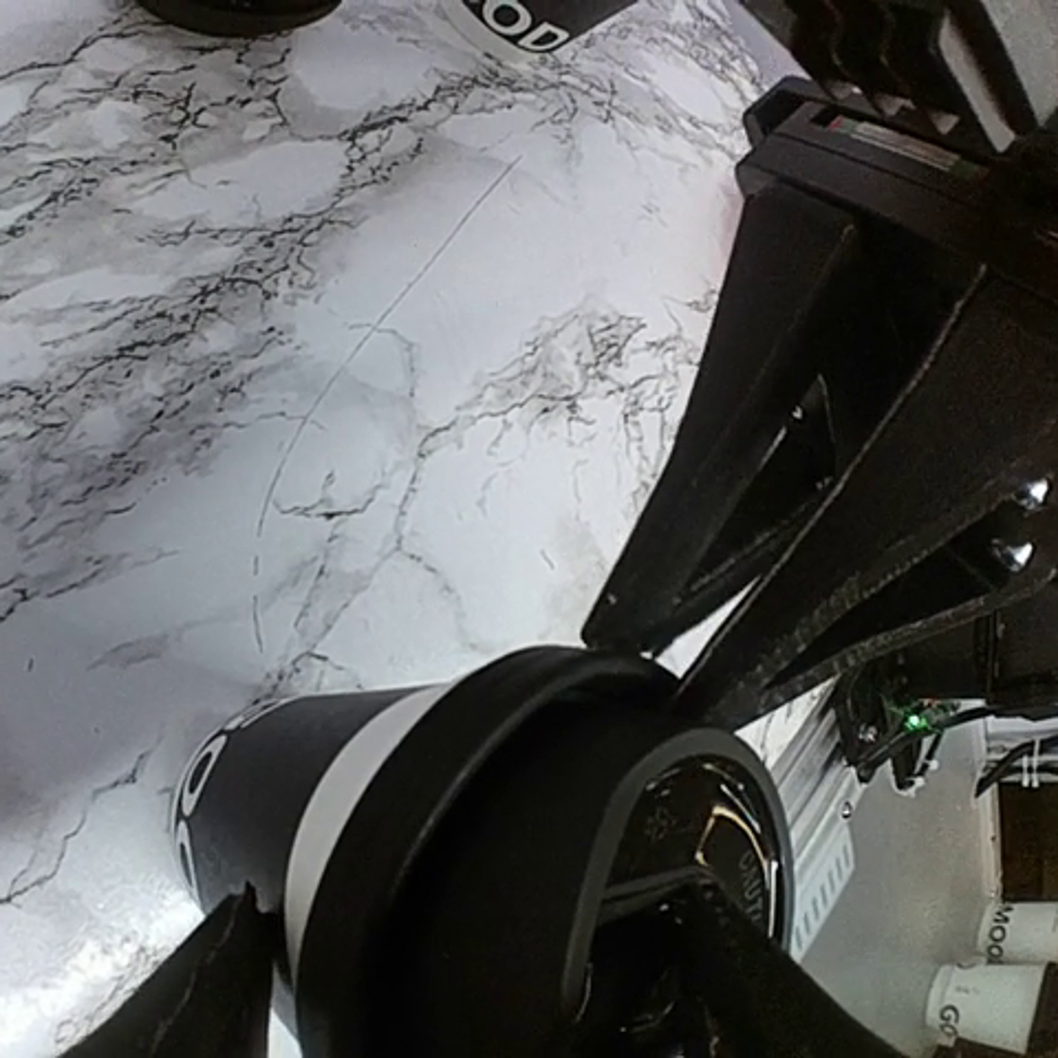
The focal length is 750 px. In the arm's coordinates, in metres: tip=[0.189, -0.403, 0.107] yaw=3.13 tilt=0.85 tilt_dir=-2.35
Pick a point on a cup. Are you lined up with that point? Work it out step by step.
Cup: pixel (243, 805)
Where the gripper would land if lowered vertically: (473, 931)
Offset right in the picture ≈ -0.015 m
Offset up in the picture ≈ 0.012 m
Picture right, in the arm's axes = (cos(yaw), sin(yaw)) = (cos(3.13), sin(3.13)) = (-1.000, 0.012)
Picture up, in the arm's axes = (-sin(yaw), cos(yaw)) = (-0.012, -1.000)
Move = offset right × picture right + offset up × picture up = -0.015 × (-1.000, 0.012) + 0.012 × (-0.012, -1.000) = (0.015, -0.012) m
Goal = tip + move = (0.189, -0.403) + (0.015, -0.012) = (0.204, -0.415) m
Distance to move = √(0.015² + (-0.012)²) = 0.019 m
Lined up (within 0.02 m)? 0.019 < 0.02, so yes
